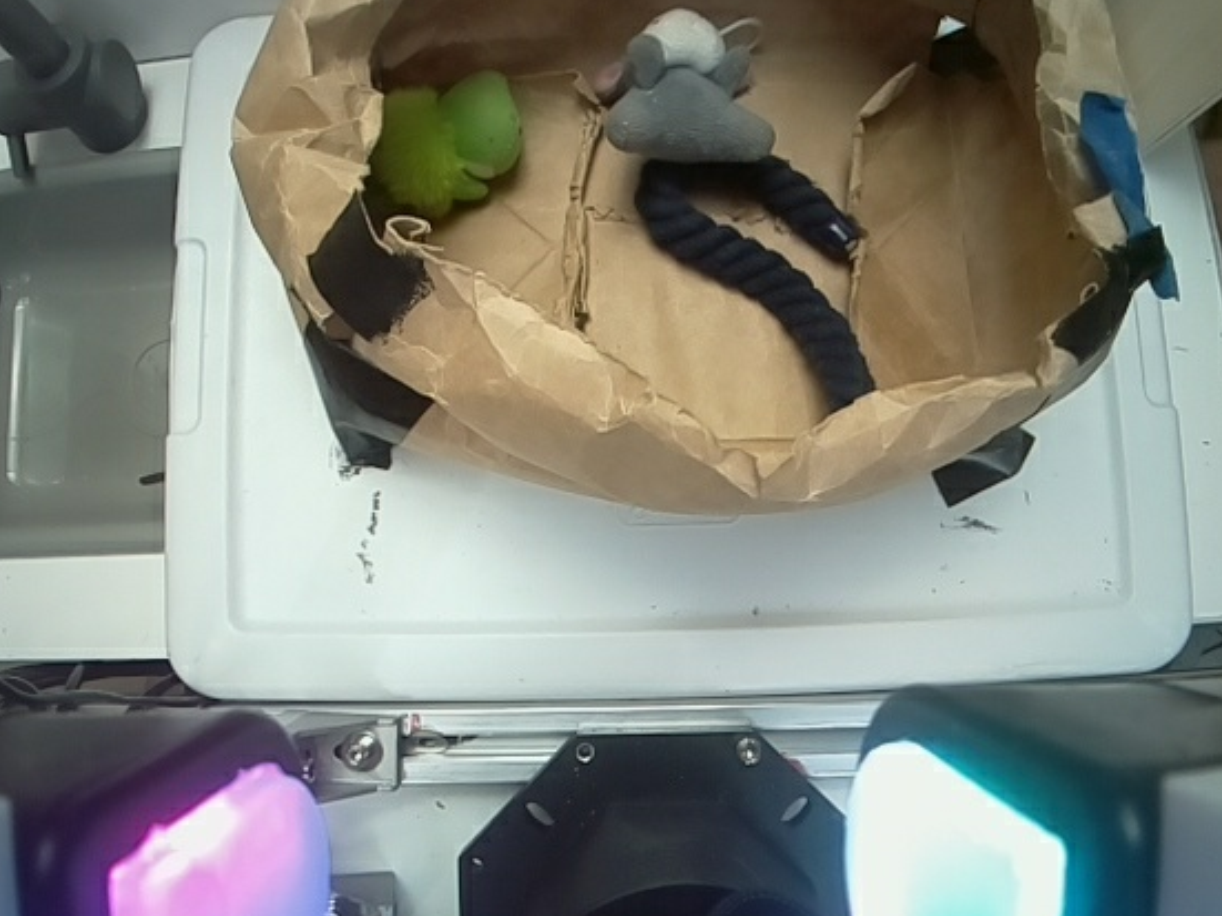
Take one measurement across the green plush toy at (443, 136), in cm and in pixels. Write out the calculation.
Actual span ≈ 4.3 cm
Edges: (433, 88), (458, 201)
Apparent span = √((458 - 433)² + (201 - 88)²) = 116 px
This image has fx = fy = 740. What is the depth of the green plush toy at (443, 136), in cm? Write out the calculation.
Depth = focal length × actual span / apparent span = 740 × 4.3 / 116 = 27.4 cm
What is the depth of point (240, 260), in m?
0.304
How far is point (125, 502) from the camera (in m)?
0.314
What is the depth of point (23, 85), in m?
0.288
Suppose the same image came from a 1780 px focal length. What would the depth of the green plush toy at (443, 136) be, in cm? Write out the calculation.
Depth = focal length × actual span / apparent span = 1780 × 4.3 / 116 = 66.0 cm
